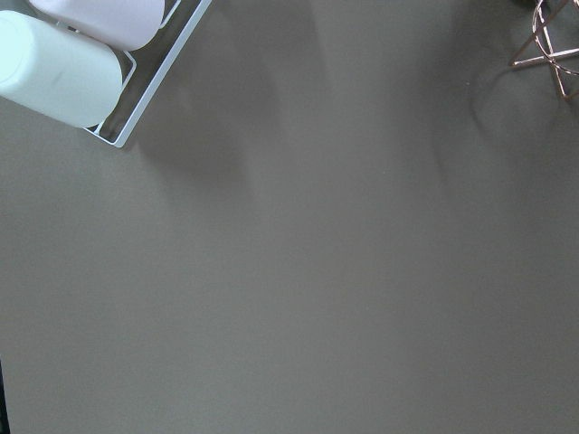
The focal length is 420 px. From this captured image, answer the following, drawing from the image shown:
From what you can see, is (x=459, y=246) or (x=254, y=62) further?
(x=254, y=62)

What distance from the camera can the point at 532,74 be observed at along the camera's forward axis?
398 mm

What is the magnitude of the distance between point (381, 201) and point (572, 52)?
228 mm

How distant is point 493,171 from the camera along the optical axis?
0.395 metres

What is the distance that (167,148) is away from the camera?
1.415 feet

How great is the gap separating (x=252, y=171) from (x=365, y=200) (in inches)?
4.49

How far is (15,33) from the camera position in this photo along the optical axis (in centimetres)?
27.9

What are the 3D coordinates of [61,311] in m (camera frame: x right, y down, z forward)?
(-0.233, 0.094, 0.430)

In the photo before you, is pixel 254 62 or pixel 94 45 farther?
pixel 254 62

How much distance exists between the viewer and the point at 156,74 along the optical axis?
43.1 centimetres

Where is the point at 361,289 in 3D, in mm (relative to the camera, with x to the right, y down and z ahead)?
(68, 67, 399)

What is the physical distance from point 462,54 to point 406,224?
6.85 inches

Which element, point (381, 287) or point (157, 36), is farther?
point (157, 36)

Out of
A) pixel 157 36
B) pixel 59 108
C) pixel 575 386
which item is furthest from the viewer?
pixel 157 36

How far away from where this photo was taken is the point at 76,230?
0.435 metres

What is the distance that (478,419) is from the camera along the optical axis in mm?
379

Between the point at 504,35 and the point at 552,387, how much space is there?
330mm

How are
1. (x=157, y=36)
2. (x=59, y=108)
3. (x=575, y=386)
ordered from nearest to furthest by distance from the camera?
(x=59, y=108) < (x=575, y=386) < (x=157, y=36)

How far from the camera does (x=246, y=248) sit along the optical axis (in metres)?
0.414

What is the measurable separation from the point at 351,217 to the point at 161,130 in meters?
0.213

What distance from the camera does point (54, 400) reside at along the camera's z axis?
1.388 feet

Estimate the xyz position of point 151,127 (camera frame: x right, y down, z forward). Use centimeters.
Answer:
(-14.3, -9.6, 43.5)

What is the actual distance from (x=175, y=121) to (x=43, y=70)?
15.4cm
